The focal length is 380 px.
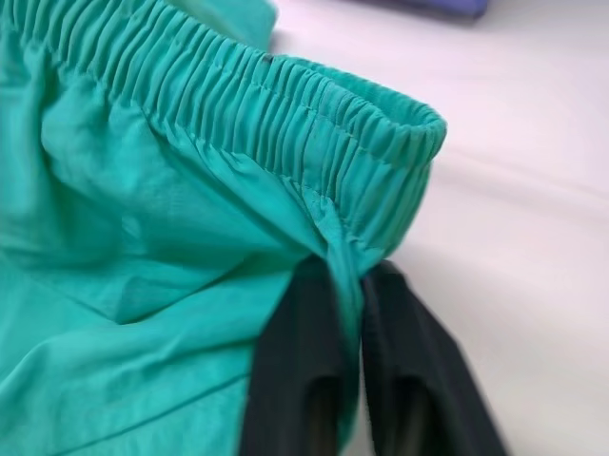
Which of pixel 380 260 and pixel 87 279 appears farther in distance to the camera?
pixel 87 279

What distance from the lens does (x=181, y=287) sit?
11.4 centimetres

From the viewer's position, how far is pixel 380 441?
0.07m

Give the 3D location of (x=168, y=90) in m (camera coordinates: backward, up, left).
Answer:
(-0.094, 0.035, 0.033)

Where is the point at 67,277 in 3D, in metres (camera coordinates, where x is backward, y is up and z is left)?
(-0.121, -0.016, 0.076)

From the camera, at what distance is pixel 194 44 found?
93 mm

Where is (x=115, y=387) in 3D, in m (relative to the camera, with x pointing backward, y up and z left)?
(-0.105, -0.045, 0.052)

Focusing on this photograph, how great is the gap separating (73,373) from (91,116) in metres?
0.07

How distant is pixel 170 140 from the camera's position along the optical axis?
9.4 centimetres

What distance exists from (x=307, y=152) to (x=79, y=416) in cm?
9.5

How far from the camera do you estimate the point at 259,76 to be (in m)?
0.09

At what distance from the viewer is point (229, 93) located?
0.297ft

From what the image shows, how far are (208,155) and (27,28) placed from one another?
0.06 meters

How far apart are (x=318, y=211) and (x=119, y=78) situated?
0.203 ft

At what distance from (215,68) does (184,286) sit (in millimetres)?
62

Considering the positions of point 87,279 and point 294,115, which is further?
point 87,279

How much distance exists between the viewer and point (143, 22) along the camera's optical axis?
94 mm

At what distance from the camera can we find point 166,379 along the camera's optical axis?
0.337 feet

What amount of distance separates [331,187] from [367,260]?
0.058ft

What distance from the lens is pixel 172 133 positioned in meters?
0.09
